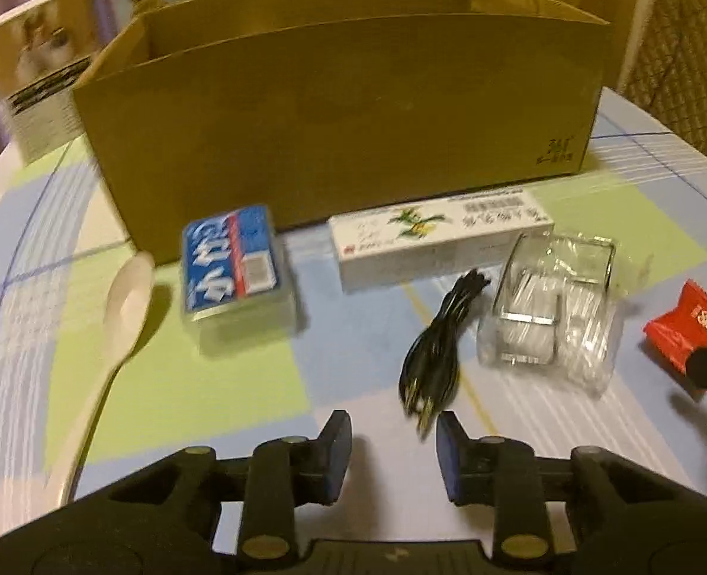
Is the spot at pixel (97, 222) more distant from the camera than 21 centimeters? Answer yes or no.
yes
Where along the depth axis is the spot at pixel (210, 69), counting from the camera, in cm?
around 19.4 centimeters
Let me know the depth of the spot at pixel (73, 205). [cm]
around 33.6 centimeters
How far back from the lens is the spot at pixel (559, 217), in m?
around 0.279 meters
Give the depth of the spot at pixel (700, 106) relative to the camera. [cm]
around 62.6 centimeters
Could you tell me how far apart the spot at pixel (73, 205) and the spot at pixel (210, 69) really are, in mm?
around 232 millimeters
